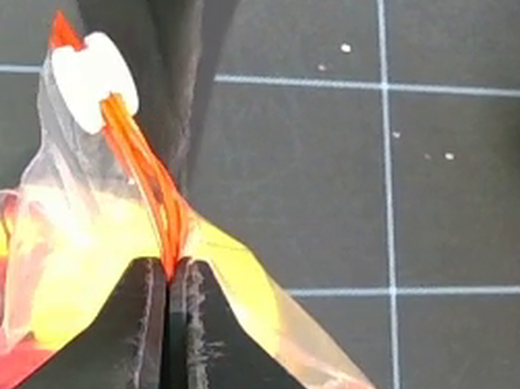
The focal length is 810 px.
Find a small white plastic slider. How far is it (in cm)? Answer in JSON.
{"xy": [90, 75], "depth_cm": 13.9}
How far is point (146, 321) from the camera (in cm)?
11.2
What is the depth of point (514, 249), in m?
0.42
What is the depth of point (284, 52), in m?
0.41
